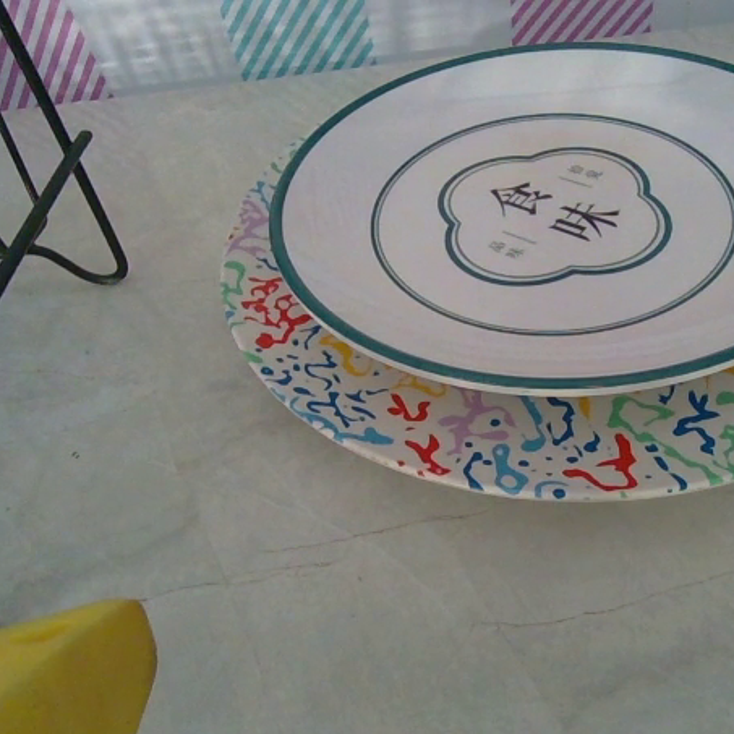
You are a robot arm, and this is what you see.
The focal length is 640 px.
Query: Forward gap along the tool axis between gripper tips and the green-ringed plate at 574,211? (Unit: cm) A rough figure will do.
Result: 17
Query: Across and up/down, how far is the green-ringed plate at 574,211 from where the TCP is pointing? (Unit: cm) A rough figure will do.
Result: 4 right; 3 up
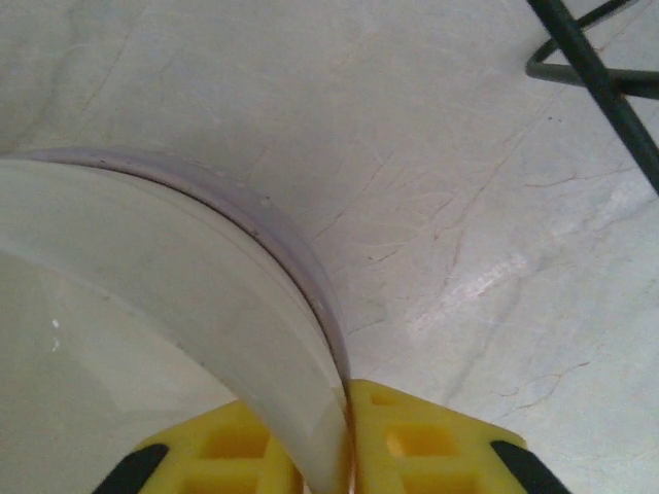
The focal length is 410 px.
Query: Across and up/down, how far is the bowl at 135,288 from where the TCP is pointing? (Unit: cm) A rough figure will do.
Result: 3 left; 4 up
